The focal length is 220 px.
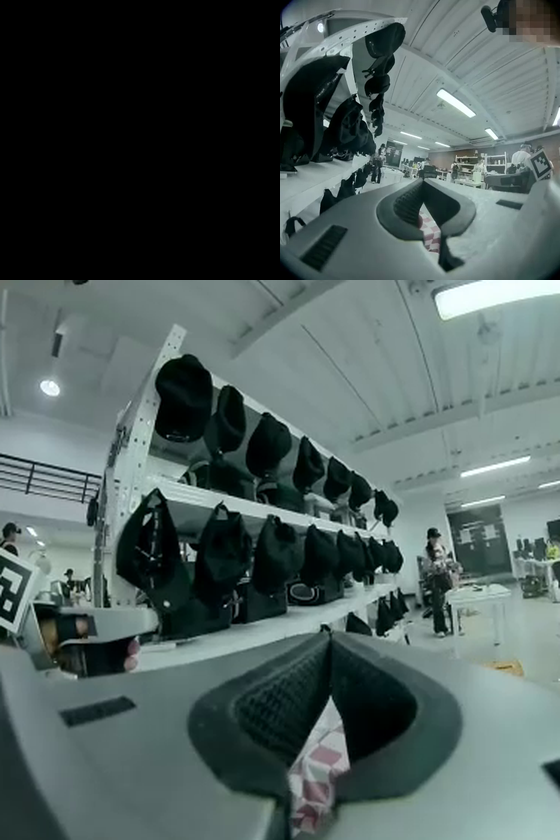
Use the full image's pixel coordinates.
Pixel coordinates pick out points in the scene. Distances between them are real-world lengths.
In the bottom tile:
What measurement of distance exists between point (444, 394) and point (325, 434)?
4.845 ft

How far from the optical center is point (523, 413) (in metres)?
1.383

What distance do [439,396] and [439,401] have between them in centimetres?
9.0

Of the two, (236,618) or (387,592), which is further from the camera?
(387,592)

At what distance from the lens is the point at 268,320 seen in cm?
100.1

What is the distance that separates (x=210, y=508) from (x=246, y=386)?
1751 millimetres

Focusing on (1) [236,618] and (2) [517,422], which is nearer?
(1) [236,618]

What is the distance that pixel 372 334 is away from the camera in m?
1.069

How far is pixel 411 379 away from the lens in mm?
1442

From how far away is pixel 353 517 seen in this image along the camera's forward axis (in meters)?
1.531

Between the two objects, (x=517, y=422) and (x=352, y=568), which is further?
(x=517, y=422)

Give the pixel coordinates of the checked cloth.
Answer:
(318,773)

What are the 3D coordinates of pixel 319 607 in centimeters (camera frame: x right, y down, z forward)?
(18.9, 24.3, 110.7)

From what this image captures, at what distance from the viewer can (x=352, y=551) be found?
1.029m

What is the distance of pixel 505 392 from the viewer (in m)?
1.221

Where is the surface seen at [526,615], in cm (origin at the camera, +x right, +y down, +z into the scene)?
(358.0, 104.3, 213.6)

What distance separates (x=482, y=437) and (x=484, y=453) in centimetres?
64.3

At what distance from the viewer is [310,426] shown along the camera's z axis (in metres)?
2.301
